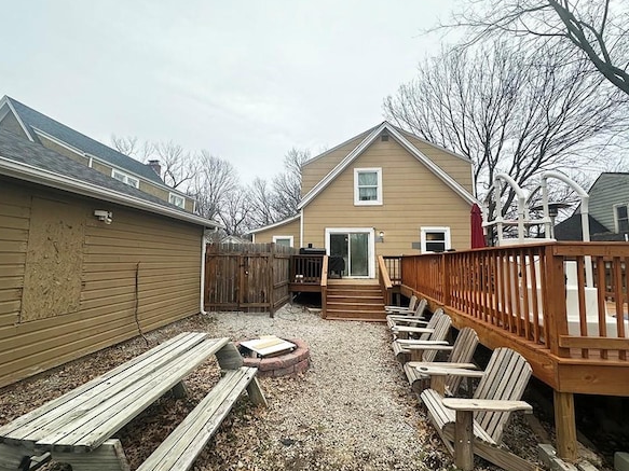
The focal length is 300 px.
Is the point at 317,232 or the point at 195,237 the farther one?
the point at 317,232

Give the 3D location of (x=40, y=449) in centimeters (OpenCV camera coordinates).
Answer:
(-135, 106, 149)

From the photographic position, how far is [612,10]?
834cm

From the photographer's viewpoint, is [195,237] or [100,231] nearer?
[100,231]

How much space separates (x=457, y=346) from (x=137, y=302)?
19.7 ft

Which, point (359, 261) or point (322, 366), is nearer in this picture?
point (322, 366)

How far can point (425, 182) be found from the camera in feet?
37.6

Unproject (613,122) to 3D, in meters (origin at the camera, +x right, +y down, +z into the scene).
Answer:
(13.15, -4.98, 12.83)

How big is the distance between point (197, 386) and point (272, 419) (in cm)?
129

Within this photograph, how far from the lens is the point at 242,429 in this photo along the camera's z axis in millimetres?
2931

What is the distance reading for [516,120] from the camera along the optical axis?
16.1 metres

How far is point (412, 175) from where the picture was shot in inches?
455

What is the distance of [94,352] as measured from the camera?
5159 mm

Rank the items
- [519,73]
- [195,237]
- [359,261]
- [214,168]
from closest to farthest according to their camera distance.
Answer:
[195,237], [359,261], [519,73], [214,168]

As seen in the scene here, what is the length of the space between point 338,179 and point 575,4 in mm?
8657

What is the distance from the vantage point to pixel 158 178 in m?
19.6

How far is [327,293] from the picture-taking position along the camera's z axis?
9060 millimetres

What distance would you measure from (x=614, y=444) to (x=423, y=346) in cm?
198

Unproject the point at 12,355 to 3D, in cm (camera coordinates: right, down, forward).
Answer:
(-393, 156, 394)

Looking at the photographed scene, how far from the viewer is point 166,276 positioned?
7186 mm

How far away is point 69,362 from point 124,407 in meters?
3.96

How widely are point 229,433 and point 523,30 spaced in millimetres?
12769

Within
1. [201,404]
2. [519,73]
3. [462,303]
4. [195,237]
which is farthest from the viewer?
[519,73]
